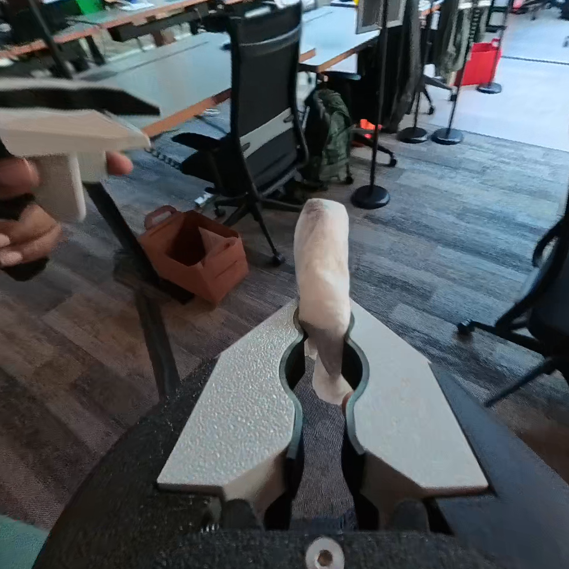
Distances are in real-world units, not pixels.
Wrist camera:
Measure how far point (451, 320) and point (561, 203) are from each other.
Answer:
roughly 4.1 ft
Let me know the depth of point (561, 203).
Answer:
roughly 6.3 ft
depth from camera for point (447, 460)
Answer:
roughly 0.2 ft
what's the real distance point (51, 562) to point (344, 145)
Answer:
roughly 7.4 ft
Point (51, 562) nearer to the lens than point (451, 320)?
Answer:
yep
